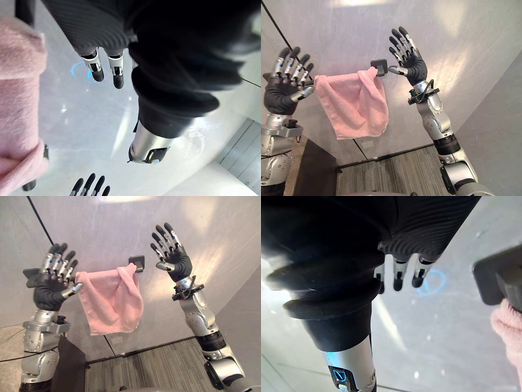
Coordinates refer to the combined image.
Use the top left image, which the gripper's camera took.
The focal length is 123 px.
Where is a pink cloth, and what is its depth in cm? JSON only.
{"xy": [17, 102], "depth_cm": 10.8}
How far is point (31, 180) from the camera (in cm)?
16.6
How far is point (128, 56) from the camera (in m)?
0.217
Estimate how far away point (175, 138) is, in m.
0.091
